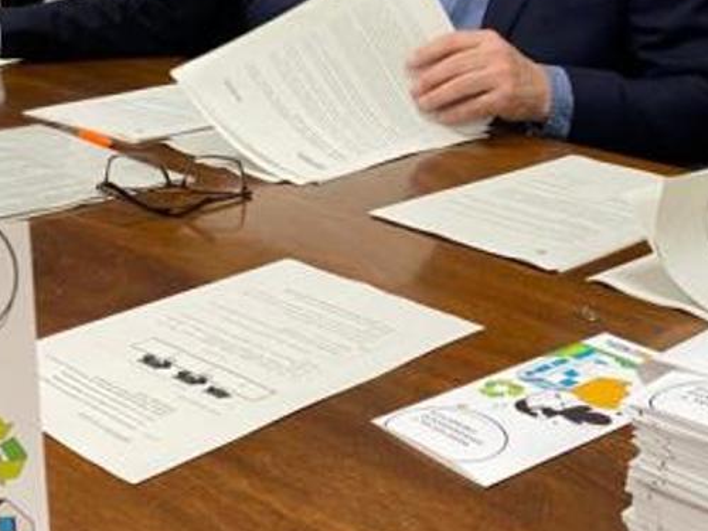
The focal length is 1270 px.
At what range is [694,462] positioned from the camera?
0.59 metres

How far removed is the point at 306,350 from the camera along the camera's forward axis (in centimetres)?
87

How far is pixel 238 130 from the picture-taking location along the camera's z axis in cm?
132

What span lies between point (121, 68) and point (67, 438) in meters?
1.20

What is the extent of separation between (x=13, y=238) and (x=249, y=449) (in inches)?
12.8

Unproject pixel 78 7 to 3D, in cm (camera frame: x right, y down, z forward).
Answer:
(-42, -40, 196)

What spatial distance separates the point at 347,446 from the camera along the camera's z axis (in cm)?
75

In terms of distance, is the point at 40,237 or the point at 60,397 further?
the point at 40,237

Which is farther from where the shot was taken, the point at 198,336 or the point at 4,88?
the point at 4,88

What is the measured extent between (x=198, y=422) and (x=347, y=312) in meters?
0.19

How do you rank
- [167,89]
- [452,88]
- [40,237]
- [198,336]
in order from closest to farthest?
[198,336], [40,237], [452,88], [167,89]

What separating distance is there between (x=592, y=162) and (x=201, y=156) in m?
0.41

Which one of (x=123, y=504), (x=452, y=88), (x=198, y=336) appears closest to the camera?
(x=123, y=504)

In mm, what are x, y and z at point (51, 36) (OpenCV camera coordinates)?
(-454, -347, 1932)

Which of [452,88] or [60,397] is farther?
[452,88]

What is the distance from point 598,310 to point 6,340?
0.55 meters

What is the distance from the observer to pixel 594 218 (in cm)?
113

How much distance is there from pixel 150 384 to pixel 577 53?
3.39ft

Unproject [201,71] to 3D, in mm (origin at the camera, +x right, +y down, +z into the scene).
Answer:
(-160, -206, 1348)

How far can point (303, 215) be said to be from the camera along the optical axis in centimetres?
116

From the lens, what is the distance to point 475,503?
26.9 inches

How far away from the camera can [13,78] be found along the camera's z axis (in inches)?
70.7

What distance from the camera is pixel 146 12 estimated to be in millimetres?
2008
